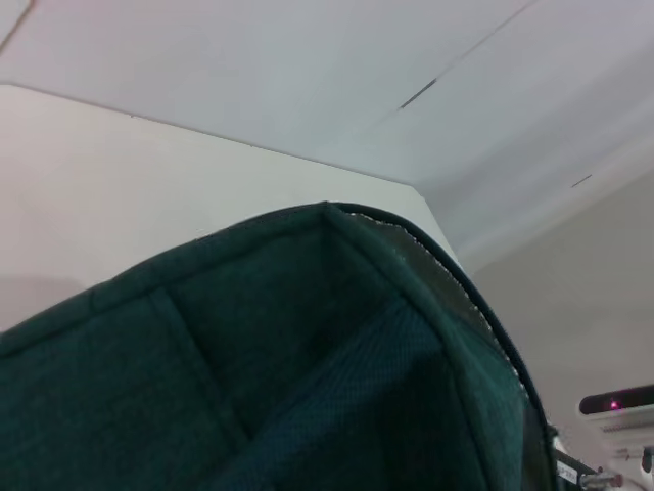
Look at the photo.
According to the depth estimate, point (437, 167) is 0.830 metres from the camera.
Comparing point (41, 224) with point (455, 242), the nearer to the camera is point (41, 224).
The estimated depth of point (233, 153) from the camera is 0.551 metres.
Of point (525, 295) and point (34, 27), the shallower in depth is point (34, 27).
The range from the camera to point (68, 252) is 0.355 metres.
